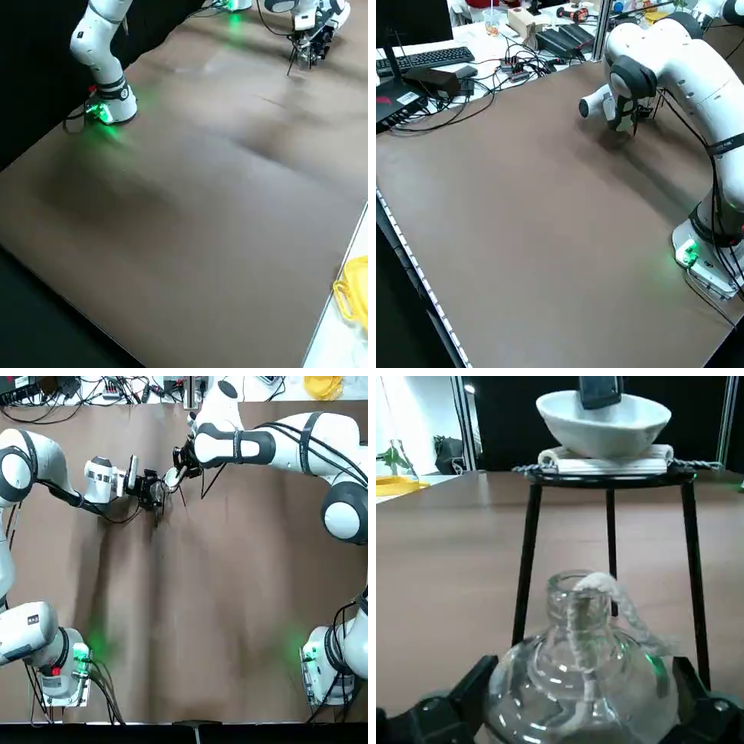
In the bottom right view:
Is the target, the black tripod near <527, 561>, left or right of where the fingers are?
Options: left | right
left
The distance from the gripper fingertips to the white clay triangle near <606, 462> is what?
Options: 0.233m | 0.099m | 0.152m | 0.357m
0.099m
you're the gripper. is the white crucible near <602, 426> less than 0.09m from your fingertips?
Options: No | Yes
No
